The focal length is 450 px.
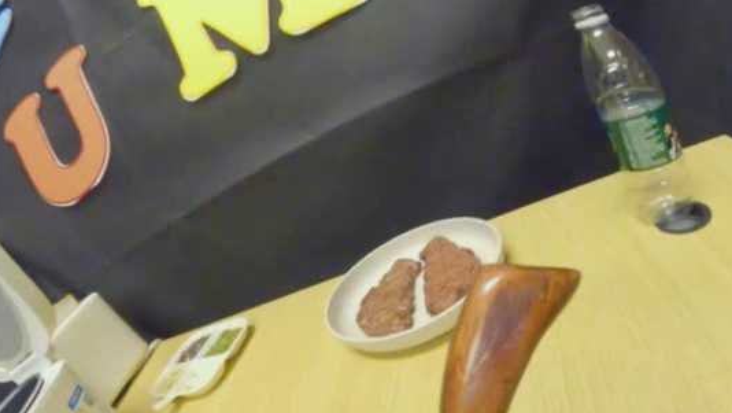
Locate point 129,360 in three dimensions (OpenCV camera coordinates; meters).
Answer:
(-0.435, 0.288, 0.658)

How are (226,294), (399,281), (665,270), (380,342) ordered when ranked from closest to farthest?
(665,270), (380,342), (399,281), (226,294)

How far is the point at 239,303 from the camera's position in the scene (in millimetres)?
791

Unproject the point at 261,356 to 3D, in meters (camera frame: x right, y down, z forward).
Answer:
(-0.133, 0.201, 0.498)

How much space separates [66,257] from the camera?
795mm

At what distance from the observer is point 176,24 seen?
645 millimetres

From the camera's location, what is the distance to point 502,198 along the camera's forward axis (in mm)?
670

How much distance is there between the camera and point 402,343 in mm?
363

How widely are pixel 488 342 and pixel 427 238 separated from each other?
418 mm

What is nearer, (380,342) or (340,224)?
(380,342)

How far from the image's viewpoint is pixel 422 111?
0.639 meters

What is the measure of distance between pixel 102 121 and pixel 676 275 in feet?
2.937

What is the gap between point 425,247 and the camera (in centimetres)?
49.9

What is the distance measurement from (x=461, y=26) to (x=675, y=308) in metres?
0.512

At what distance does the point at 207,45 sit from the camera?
65.4 cm

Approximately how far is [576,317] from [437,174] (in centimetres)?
40.6

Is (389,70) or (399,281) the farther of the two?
(389,70)

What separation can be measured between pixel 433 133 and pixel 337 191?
0.597ft

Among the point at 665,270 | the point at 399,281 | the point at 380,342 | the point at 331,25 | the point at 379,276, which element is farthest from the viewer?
the point at 331,25

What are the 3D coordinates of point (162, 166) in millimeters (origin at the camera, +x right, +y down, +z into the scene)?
(-365, -89, 724)

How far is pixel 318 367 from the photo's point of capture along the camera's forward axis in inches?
16.36

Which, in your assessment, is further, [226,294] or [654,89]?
[226,294]

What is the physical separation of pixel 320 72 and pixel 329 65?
0.019 meters
